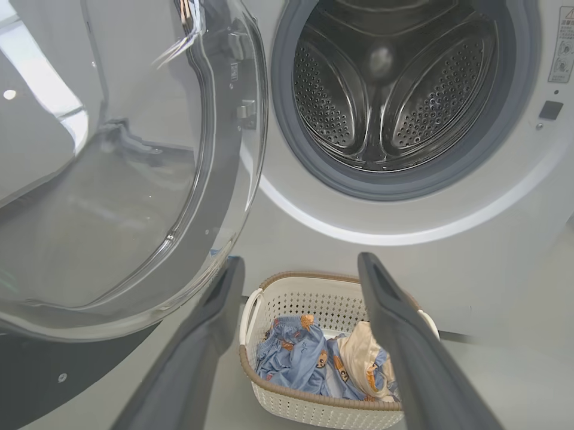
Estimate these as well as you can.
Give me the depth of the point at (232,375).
About 20.3in
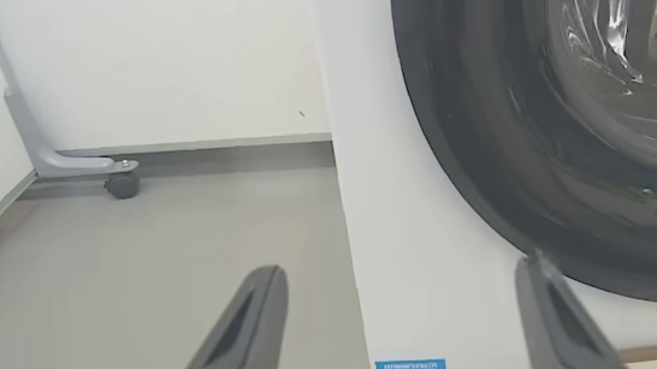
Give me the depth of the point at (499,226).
About 16.4in
